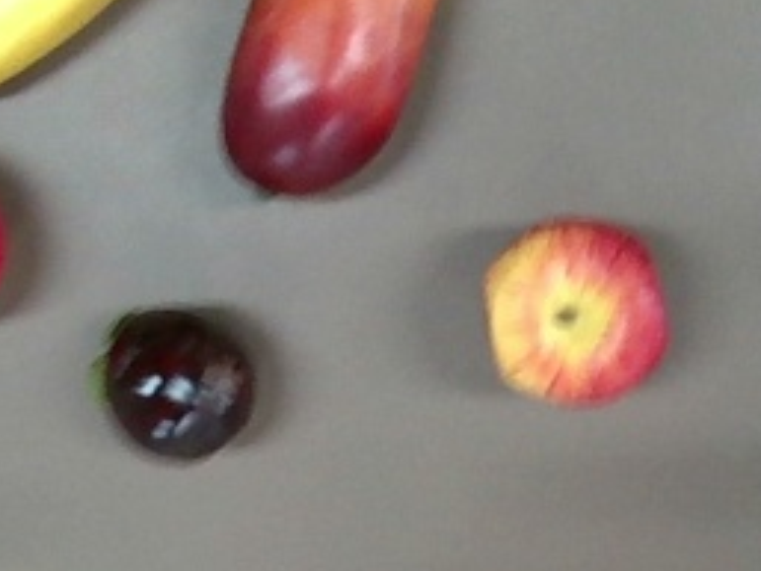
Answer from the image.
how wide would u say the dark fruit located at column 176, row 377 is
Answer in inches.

about 2.2 inches

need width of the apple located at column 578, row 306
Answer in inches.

about 2.5 inches

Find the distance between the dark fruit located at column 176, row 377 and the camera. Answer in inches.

about 17.0 inches

